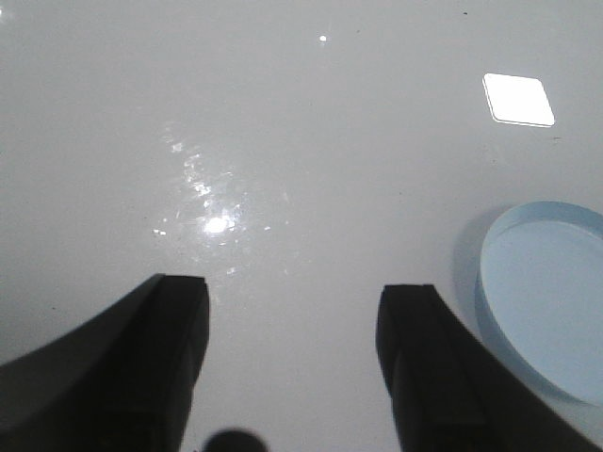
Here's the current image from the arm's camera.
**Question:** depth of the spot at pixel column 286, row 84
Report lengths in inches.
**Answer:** 20.0

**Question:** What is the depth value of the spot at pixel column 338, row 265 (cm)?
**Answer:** 39.6

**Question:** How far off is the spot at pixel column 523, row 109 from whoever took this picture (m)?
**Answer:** 0.539

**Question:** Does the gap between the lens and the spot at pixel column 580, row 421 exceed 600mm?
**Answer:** nope

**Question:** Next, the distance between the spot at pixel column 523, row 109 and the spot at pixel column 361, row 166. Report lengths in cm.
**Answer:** 22.4

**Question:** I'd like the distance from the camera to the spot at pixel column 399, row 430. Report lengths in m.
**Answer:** 0.096

